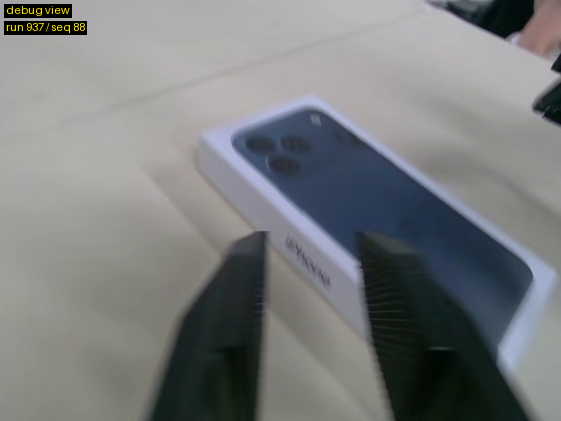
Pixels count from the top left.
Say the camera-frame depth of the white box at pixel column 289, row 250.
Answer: 16.7 centimeters
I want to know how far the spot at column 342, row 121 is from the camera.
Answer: 22.4 centimeters
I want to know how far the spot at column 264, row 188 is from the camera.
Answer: 17.0 centimeters
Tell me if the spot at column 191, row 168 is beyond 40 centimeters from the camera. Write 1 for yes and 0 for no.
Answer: 0
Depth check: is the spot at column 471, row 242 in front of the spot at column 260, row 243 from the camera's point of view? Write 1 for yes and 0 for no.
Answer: 0
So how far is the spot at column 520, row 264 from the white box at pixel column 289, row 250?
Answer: 11.7 centimeters
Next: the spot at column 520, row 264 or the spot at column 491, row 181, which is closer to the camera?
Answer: The spot at column 520, row 264
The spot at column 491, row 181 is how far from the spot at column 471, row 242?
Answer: 10.3 centimeters
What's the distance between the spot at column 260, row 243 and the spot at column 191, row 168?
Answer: 12.2 centimeters
